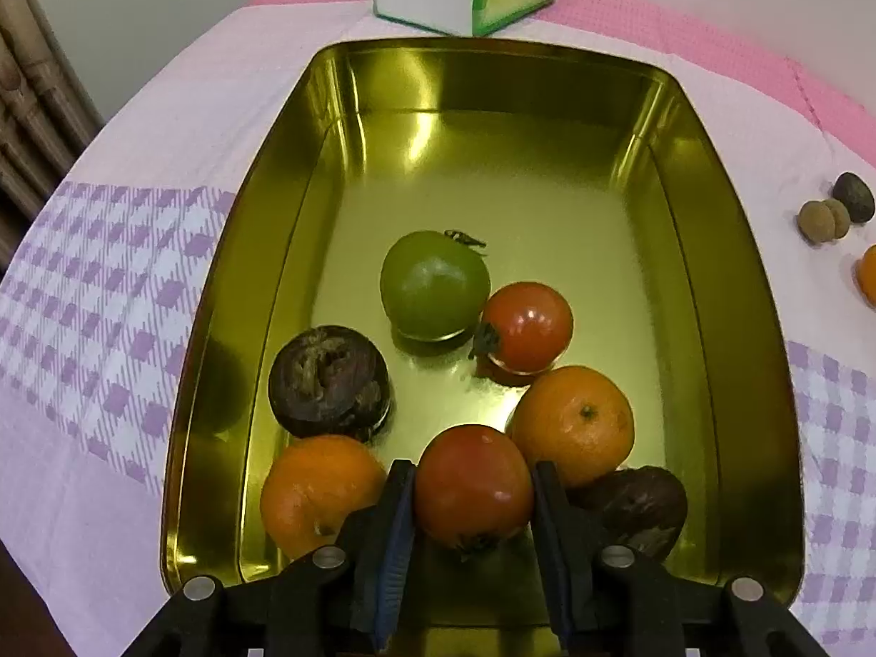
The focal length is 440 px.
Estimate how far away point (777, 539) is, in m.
0.102
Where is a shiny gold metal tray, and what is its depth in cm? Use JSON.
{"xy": [582, 163], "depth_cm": 19.8}
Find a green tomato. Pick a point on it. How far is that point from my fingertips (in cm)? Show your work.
Where the fingertips would meet: pixel (474, 477), depth: about 13.1 cm
Green tomato: pixel (435, 283), depth: about 13.6 cm
Ahead = object depth - fingertip depth = 13.6 - 13.1 = 0.5 cm
Right of the fingertips: about -1.2 cm
Down from the fingertips: about -5.9 cm
Straight-line distance = sqrt(ahead^2 + right^2 + down^2) = sqrt(0.5^2 + (-1.2)^2 + (-5.9)^2) = 6.0 cm
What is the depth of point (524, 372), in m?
0.146
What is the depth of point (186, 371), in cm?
10.2
